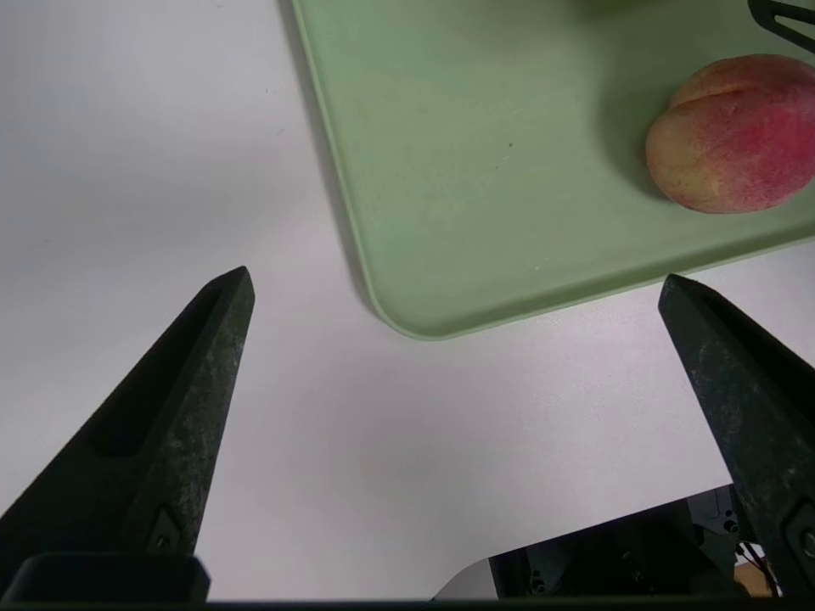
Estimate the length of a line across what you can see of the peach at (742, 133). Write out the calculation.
Actual size: about 6.6 cm
Edges: (742, 57), (742, 211)
Size in the image = 211 - 57 = 154 px
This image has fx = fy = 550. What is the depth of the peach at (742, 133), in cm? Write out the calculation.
Distance from the camera = focal length * actual size / size in the image = 550 * 6.6 / 154 = 23.6 cm
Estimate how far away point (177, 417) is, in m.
0.08
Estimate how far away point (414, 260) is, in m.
0.28
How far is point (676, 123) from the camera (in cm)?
24.7
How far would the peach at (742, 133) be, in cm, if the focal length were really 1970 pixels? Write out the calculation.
Distance from the camera = focal length * actual size / size in the image = 1970 * 6.6 / 154 = 84.4 cm
